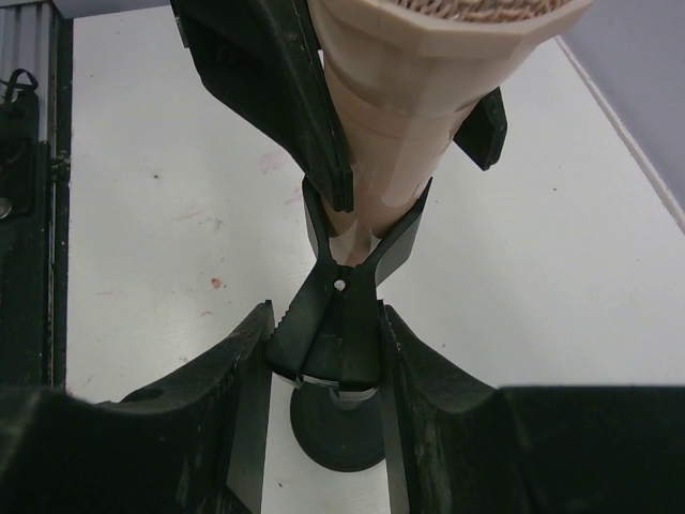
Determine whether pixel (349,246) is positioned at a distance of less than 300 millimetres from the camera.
Yes
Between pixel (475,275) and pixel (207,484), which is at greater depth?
pixel (475,275)
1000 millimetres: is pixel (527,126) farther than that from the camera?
No
